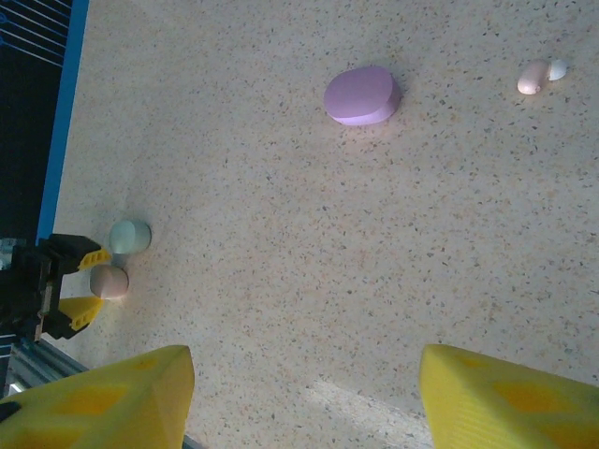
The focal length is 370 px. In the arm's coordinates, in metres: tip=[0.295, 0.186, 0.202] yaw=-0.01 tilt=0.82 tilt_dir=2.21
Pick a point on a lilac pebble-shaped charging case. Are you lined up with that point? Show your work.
Lilac pebble-shaped charging case: pixel (362, 95)
Where the gripper would land if lowered straight down: (458, 315)
Offset right in the image ≈ -0.051 m
Offset up in the image ≈ 0.165 m
Image right, in the arm's axes = (cos(yaw), sin(yaw)) = (cos(-0.01), sin(-0.01)) = (1.000, -0.010)
Image up, in the arm's axes = (-sin(yaw), cos(yaw)) = (0.010, 1.000)
Move = offset right × image right + offset up × image up = -0.051 × (1.000, -0.010) + 0.165 × (0.010, 1.000) = (-0.049, 0.166) m
New position = tip + move = (0.295, 0.186) + (-0.049, 0.166) = (0.246, 0.352) m
Distance to move = √((-0.049)² + 0.166²) = 0.173 m
Lined up (within 0.02 m)? 0.173 ≥ 0.02, so no
